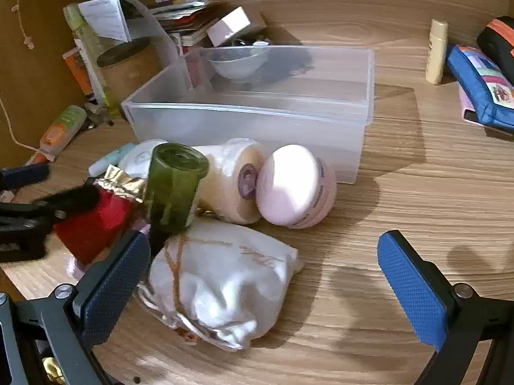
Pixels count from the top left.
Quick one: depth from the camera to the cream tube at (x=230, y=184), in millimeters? Approximately 186 millimeters.
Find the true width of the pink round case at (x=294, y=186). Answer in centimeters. I'd estimate 6 centimeters.
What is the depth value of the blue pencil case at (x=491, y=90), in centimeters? Roughly 22 centimeters from the viewpoint.
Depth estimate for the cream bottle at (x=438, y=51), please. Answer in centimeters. The cream bottle at (x=438, y=51) sits about 31 centimeters away.
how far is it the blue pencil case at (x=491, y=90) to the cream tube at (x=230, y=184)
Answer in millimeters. About 301 millimeters apart.
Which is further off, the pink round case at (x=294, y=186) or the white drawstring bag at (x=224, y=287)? That would be the pink round case.
